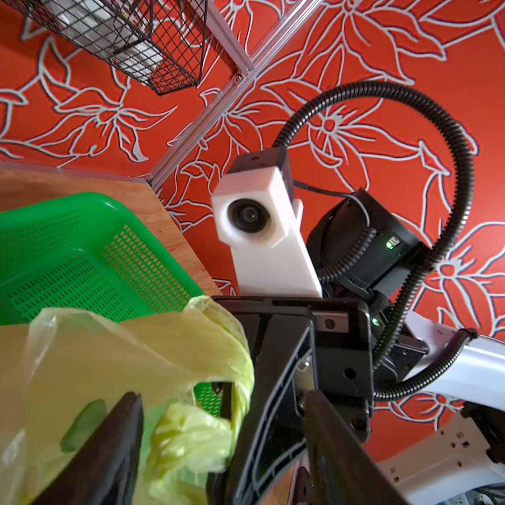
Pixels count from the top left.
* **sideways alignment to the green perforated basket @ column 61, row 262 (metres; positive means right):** -0.25
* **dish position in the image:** Not in this picture
